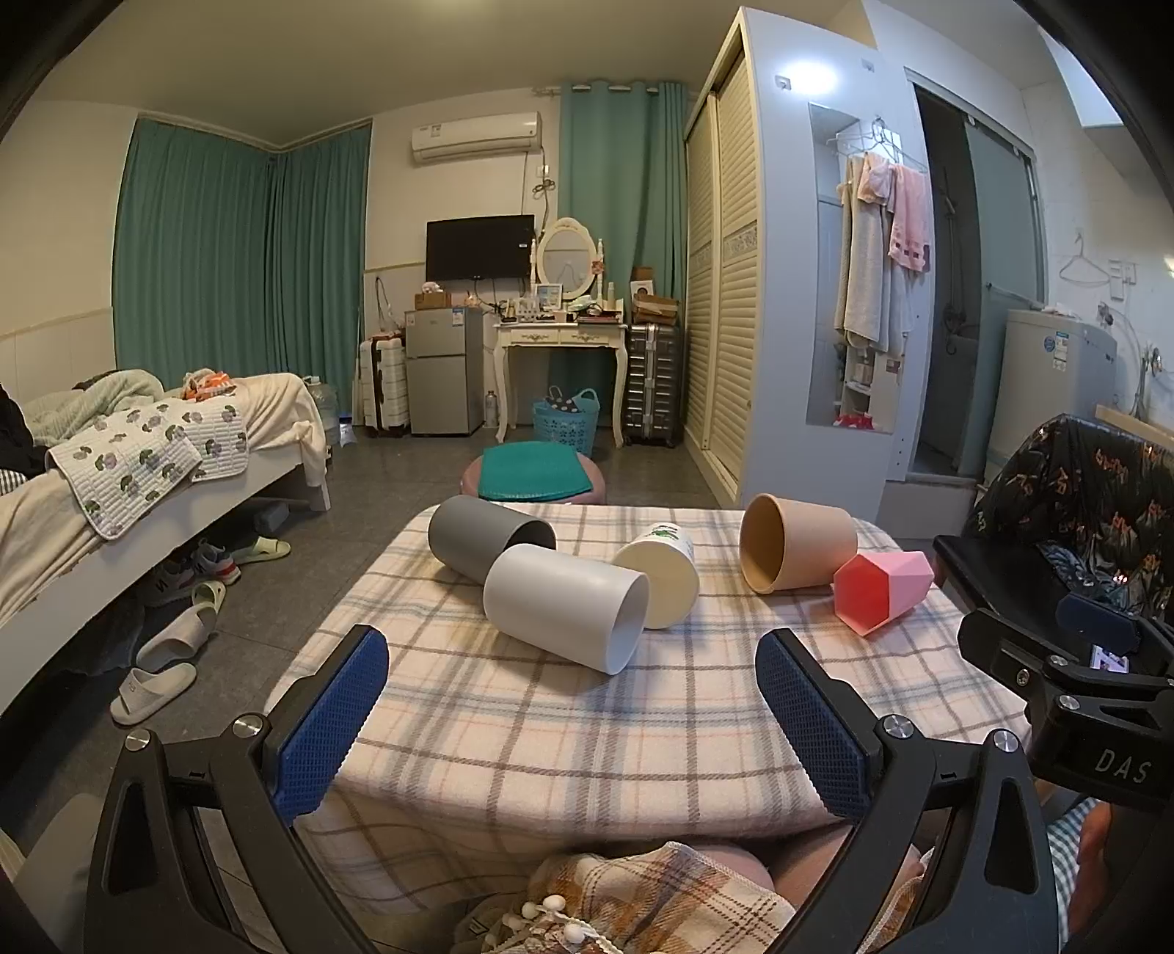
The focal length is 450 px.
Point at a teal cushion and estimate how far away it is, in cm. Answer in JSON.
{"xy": [527, 468], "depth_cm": 80.7}
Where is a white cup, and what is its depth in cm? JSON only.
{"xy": [577, 607], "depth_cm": 27.0}
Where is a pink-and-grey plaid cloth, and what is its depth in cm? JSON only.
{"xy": [495, 756], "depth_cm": 22.5}
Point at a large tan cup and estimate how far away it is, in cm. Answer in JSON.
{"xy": [792, 544], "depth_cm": 33.2}
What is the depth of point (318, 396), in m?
2.47
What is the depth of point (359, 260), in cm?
270.4
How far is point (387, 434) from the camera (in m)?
2.81
